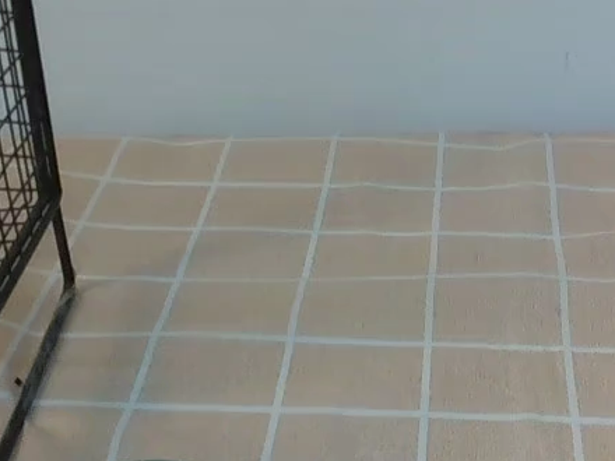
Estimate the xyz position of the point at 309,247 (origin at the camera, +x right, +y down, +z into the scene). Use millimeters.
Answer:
(1, 7, 512)

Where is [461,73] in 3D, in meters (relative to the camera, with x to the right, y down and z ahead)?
(0.070, -0.071, 0.584)

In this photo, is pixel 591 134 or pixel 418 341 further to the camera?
pixel 591 134

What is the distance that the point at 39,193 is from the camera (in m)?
0.455

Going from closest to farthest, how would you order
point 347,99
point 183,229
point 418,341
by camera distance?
point 418,341, point 183,229, point 347,99

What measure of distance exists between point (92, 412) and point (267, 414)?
58 millimetres

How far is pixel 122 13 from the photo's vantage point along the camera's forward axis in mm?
579

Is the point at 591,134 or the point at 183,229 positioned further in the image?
the point at 591,134

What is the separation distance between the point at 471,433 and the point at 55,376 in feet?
0.473

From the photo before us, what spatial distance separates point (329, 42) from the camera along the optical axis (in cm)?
58.0

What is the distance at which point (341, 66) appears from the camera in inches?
23.05

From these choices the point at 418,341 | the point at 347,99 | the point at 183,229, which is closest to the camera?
the point at 418,341

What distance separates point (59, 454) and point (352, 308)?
12.7 centimetres

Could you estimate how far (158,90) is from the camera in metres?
0.596

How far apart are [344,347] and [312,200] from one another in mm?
112

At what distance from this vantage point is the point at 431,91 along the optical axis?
589 mm

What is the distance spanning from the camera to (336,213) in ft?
1.758

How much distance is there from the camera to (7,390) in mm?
428

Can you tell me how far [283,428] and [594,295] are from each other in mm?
141

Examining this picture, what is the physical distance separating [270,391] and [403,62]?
0.692ft

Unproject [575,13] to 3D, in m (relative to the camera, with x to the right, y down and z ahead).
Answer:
(0.118, -0.095, 0.566)

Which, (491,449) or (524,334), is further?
(524,334)

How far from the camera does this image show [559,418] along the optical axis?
1.349 feet
